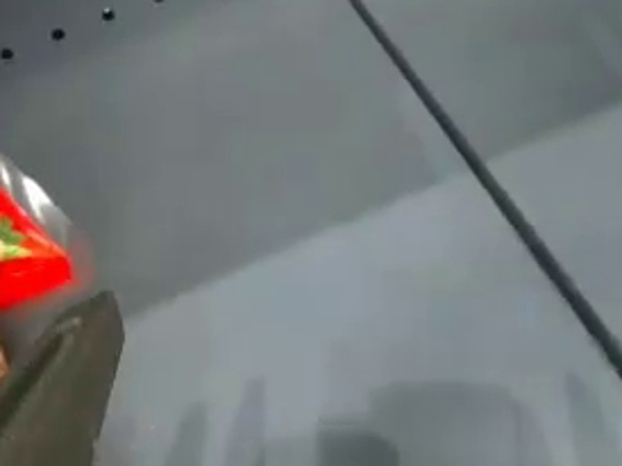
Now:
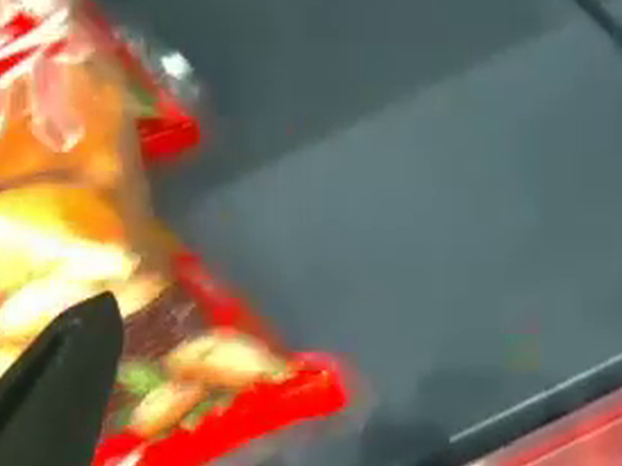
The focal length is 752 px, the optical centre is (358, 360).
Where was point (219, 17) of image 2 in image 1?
[104, 142]
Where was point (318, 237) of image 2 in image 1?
[180, 403]
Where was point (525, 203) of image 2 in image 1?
[391, 380]
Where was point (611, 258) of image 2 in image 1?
[470, 448]
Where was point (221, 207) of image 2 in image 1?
hidden
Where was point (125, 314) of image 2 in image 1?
out of view
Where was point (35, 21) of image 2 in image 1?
out of view
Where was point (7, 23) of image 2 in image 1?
out of view
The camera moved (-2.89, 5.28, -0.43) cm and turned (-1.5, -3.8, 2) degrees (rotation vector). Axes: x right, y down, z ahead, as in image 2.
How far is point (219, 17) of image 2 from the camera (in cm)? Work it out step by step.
Match in image 1: (104, 142)
Lens distortion: small
Corrected for the turn = (104, 142) rotated by (1.5, 3.8, -2) degrees = (149, 133)
Parallax in y = 133 - 17 = 116 px
Pixels from centre = 133 - 360 = -227 px
Depth = (focal length * move down - pixels from centre * move ahead) / parallax = (752 * 5.28 - (-227) * (-0.43)) / 116 = (3970.56 - 97.61) / 116 = 3872.95 / 116 = 33.4 cm
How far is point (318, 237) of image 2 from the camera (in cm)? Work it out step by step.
Match in image 1: (180, 403)
Lens distortion: small
Corrected for the turn = (180, 403) rotated by (1.5, 3.8, -2) degrees = (233, 388)
Parallax in y = 388 - 237 = 151 px
Pixels from centre = 388 - 360 = 28 px
Depth = (focal length * move down - pixels from centre * move ahead) / parallax = (752 * 5.28 - 28 * (-0.43)) / 151 = (3970.56 - (-12.04)) / 151 = 3982.6 / 151 = 26.4 cm
